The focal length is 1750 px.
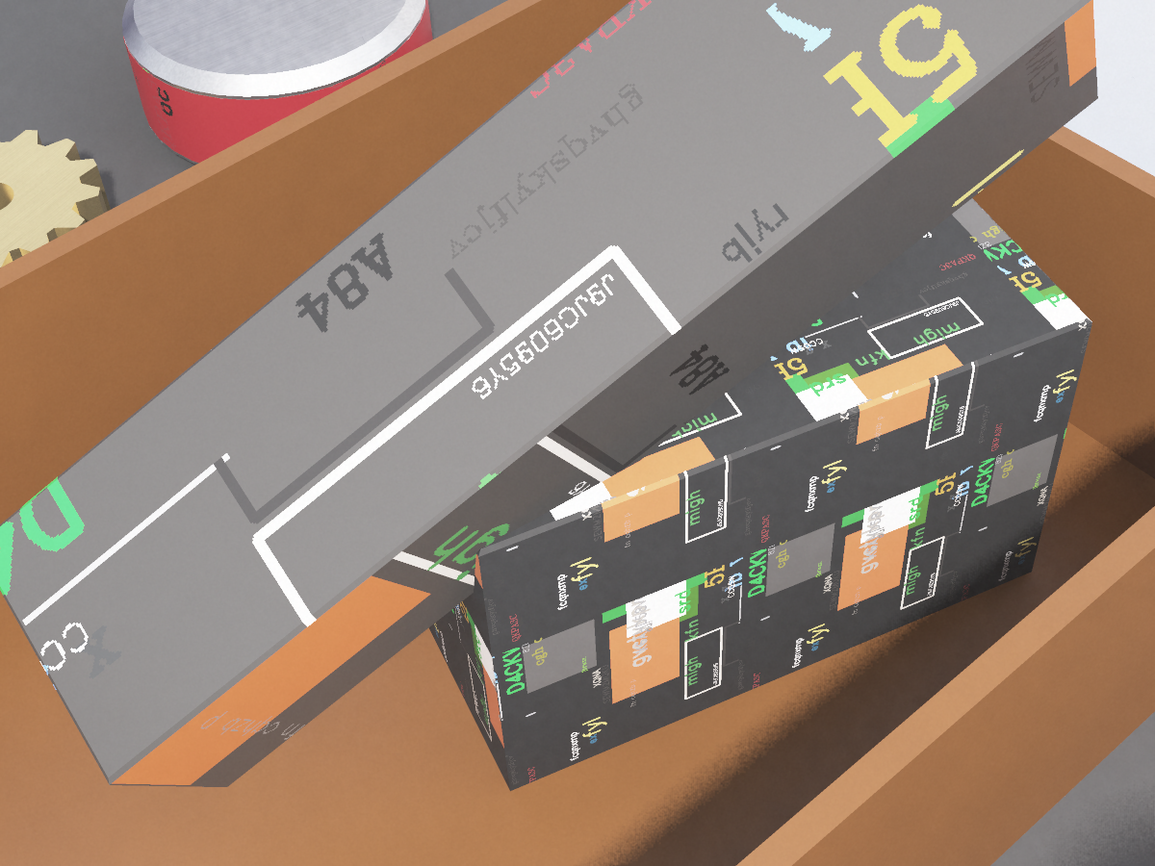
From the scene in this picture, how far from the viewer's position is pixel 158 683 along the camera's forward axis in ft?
0.92

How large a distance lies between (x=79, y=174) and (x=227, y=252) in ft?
0.30

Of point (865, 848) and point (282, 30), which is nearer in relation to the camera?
point (865, 848)

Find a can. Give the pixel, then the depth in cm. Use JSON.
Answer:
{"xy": [255, 60], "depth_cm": 46.4}

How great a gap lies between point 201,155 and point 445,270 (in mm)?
225

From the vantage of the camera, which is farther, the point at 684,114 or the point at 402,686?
the point at 402,686

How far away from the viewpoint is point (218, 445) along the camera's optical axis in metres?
0.28

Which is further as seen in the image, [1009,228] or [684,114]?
[1009,228]

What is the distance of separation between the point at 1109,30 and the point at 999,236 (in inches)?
19.25

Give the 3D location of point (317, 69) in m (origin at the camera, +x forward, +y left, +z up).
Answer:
(0.462, 0.069, 0.096)

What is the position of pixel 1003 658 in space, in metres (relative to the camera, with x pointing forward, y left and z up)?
(0.279, -0.068, -0.036)

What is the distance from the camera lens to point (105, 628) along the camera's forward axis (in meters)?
0.28

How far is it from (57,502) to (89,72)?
0.27m

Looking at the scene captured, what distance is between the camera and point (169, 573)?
0.926ft

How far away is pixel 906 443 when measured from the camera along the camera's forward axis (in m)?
0.32

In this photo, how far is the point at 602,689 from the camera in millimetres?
337

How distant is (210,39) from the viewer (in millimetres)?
472

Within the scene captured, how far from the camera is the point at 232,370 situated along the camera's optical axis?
0.939 feet
